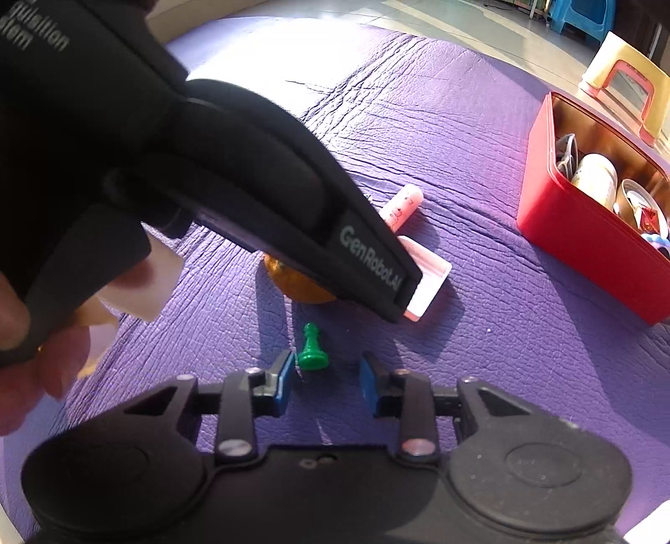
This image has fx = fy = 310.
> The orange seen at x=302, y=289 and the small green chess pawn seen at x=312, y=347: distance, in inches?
Roughly 1.2 in
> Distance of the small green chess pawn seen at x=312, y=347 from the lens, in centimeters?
Roughly 15.7 cm
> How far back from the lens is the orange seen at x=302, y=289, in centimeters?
Roughly 15.6 cm
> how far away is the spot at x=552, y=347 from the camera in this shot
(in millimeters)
Roughly 165 mm
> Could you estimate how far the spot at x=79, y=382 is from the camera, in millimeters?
Roughly 166 mm
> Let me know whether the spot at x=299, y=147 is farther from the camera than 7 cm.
No
